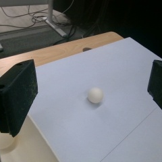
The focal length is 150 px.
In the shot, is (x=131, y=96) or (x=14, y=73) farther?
(x=131, y=96)

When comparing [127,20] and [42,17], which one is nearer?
[127,20]

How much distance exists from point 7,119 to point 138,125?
353mm

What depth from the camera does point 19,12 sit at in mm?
2151

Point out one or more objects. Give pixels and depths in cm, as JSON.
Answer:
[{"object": "ball", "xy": [96, 94], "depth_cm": 36.1}]

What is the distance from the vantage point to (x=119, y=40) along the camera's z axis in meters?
0.714

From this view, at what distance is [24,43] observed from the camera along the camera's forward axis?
5.397 ft

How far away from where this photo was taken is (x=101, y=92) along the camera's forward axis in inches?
14.51

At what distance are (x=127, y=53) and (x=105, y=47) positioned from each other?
3.63 inches

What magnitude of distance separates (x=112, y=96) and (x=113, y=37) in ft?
1.346

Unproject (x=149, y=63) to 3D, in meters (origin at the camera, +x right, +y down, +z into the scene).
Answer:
(0.275, -0.072, 0.581)

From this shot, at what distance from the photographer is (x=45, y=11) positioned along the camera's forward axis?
2340mm

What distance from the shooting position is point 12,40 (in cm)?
164.6

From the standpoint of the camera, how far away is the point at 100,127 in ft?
1.102

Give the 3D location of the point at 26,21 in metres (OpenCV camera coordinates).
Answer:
(-0.738, -0.803, 1.995)

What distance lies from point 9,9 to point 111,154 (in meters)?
2.484

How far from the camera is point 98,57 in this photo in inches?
20.96

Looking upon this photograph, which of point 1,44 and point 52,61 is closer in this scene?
point 52,61
